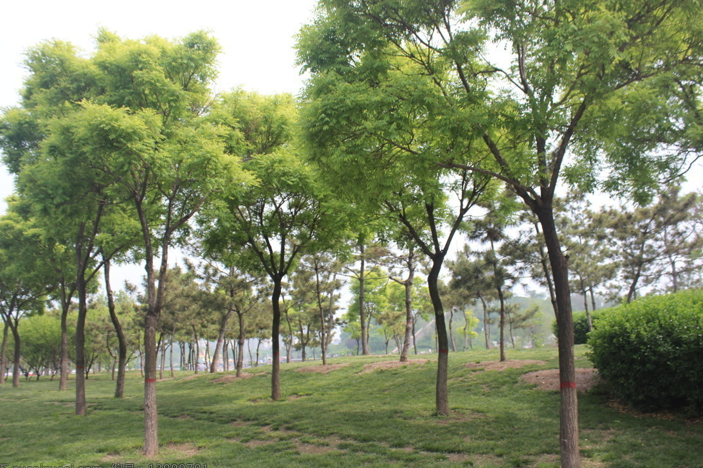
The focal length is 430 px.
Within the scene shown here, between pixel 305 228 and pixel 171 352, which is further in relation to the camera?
pixel 171 352

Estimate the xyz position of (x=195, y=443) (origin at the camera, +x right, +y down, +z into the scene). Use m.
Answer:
(-4.08, 5.48, 11.12)

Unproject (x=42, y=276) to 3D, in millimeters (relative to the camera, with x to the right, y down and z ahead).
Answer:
(-20643, 2853, 27905)

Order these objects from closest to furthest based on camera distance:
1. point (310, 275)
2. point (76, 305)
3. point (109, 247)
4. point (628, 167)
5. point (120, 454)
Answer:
point (628, 167) → point (120, 454) → point (109, 247) → point (310, 275) → point (76, 305)

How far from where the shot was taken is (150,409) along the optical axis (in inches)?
413

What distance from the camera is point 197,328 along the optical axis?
3792 cm

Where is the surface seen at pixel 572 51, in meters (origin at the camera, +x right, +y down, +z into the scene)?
(3.36, -2.78, 6.53)

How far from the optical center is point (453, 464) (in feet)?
26.1

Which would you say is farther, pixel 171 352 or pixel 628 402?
pixel 171 352

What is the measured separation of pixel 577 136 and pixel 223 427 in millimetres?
12425

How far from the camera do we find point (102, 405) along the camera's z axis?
63.4ft

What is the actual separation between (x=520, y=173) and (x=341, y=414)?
9.92 metres

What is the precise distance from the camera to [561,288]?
7222mm

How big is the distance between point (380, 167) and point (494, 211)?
23.8 ft

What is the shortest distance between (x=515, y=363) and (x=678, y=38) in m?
13.4

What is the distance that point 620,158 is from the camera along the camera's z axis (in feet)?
27.2

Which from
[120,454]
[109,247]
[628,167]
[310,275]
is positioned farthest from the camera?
[310,275]

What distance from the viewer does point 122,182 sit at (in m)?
11.5

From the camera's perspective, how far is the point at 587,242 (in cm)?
2096

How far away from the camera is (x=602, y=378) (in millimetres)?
12744

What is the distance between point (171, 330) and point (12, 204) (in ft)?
58.8

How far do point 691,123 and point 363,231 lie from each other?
362 inches

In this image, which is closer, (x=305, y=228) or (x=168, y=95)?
(x=168, y=95)
